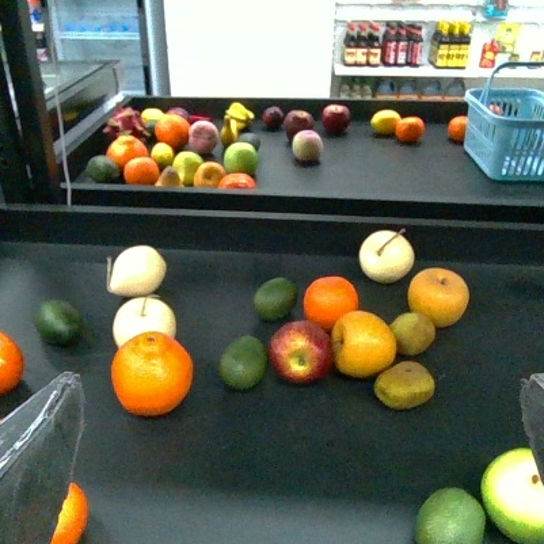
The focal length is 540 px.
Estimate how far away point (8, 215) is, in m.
1.043
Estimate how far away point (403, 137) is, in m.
1.916
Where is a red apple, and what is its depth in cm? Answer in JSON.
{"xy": [300, 346], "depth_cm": 68.7}
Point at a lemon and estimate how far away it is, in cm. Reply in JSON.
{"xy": [162, 153], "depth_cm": 153.4}
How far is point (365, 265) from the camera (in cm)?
95.4
